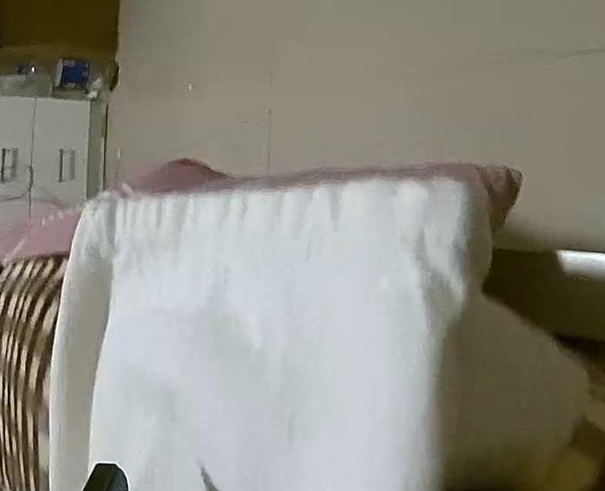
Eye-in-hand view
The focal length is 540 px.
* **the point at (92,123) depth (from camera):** 57.7 in.
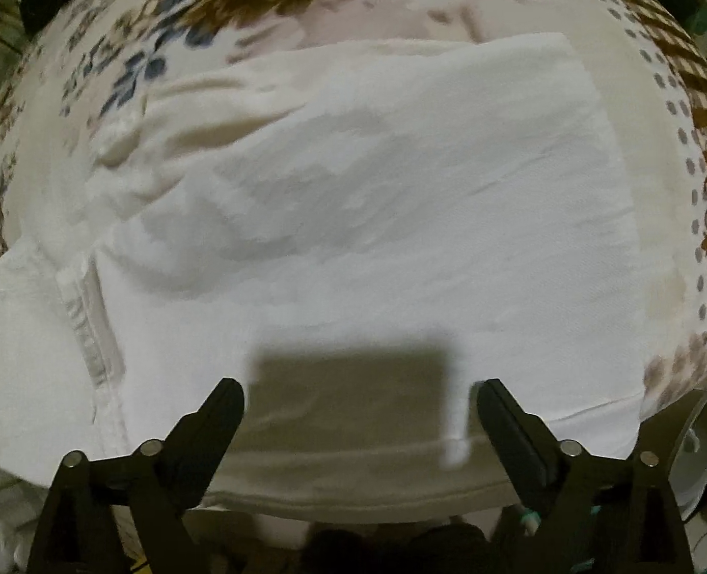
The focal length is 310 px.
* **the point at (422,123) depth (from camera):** 4.9 in.
